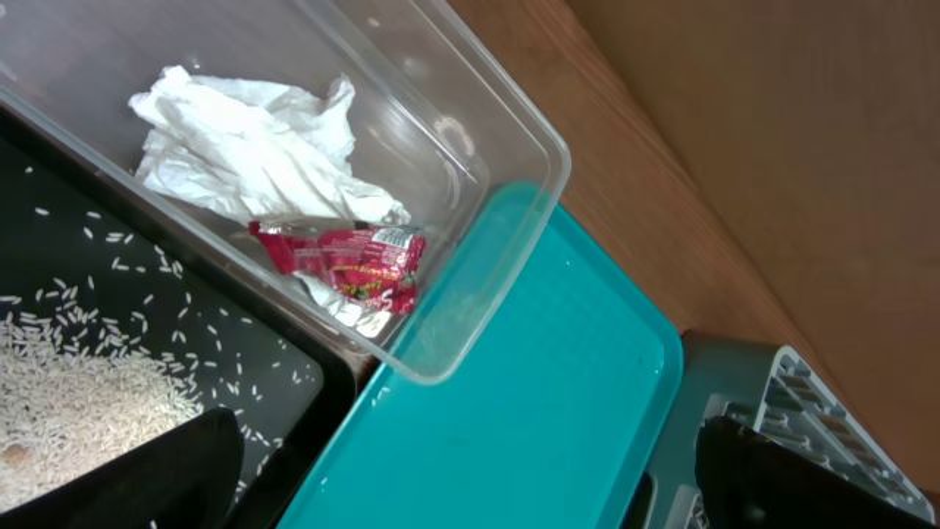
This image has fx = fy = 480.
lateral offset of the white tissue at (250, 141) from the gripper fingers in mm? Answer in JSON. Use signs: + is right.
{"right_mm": -127}
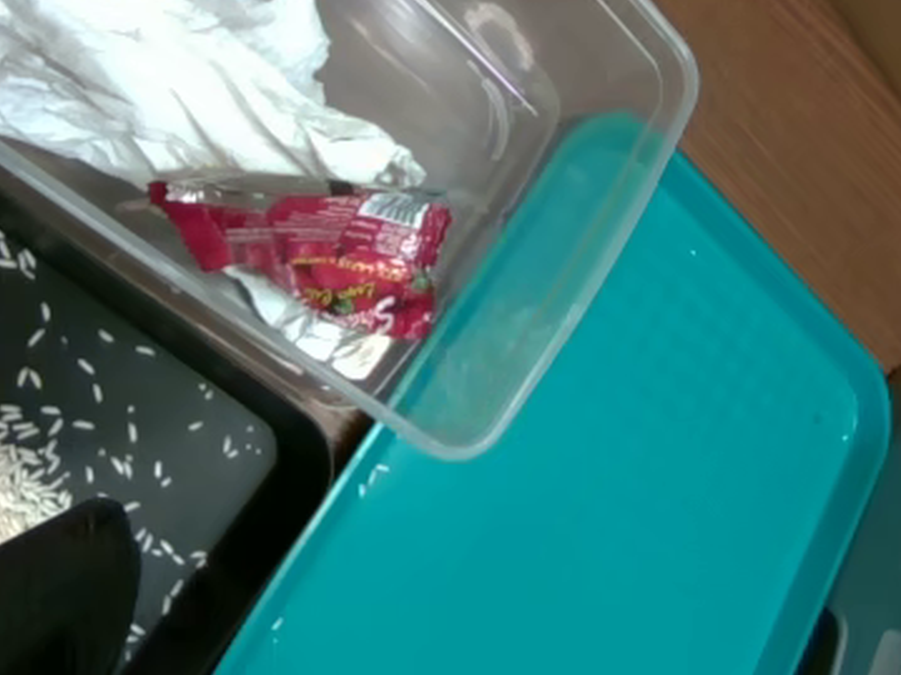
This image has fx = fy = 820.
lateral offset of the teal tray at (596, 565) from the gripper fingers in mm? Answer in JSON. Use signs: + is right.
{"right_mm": 33}
